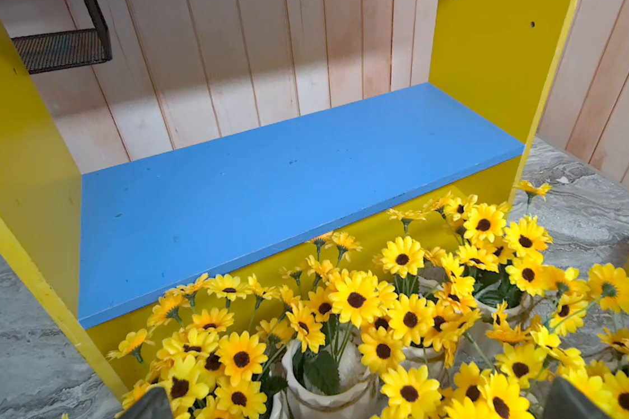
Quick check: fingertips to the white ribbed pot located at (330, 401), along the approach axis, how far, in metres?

0.133 m.

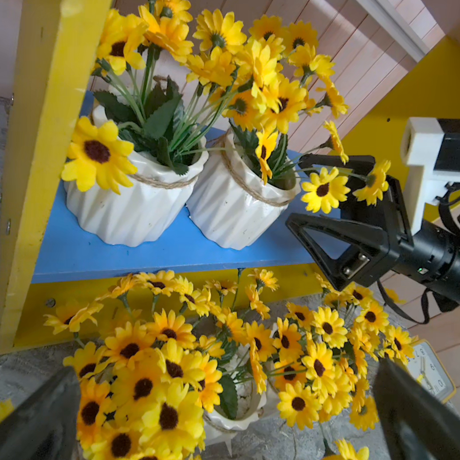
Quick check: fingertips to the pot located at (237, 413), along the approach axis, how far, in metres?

0.105 m.

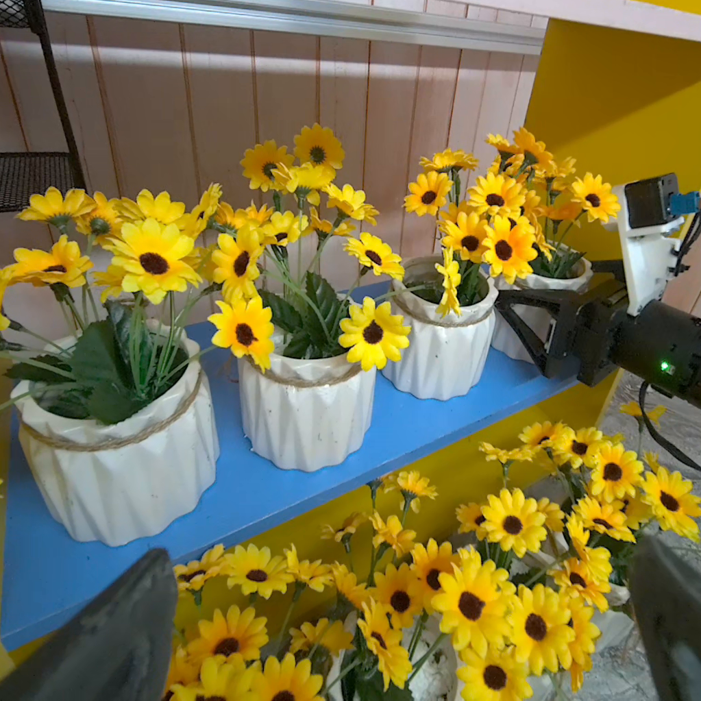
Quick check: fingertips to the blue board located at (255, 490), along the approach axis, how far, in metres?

0.140 m.

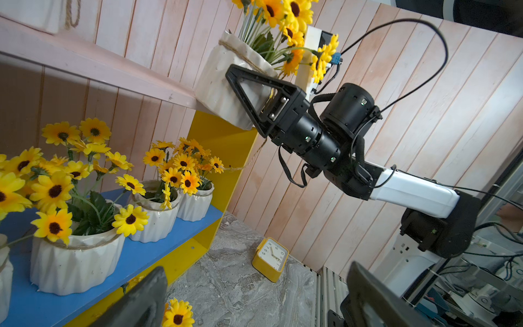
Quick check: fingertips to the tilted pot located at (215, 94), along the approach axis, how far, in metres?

0.156 m.

